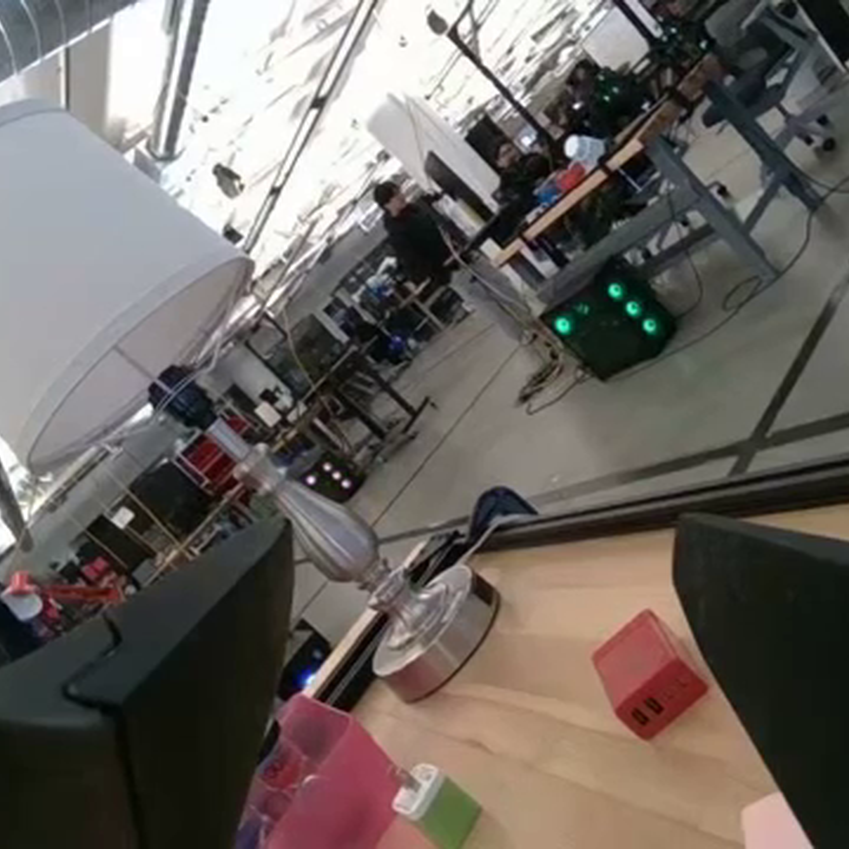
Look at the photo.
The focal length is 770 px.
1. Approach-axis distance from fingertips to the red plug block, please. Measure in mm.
About 225 mm, forward only.
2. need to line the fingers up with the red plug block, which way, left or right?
It's right for the red plug block.
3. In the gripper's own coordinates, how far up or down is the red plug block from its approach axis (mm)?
Jog 209 mm down.
